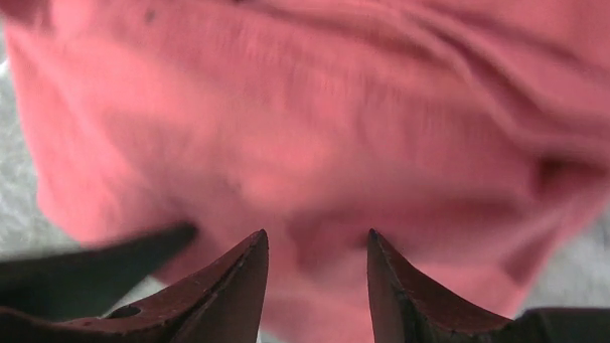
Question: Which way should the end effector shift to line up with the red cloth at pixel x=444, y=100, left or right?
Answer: Right, I think.

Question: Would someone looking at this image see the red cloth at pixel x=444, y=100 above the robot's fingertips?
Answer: Yes.

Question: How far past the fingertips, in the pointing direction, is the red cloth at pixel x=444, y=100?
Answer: 0.016 metres.

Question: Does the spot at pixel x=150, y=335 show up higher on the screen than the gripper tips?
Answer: No.

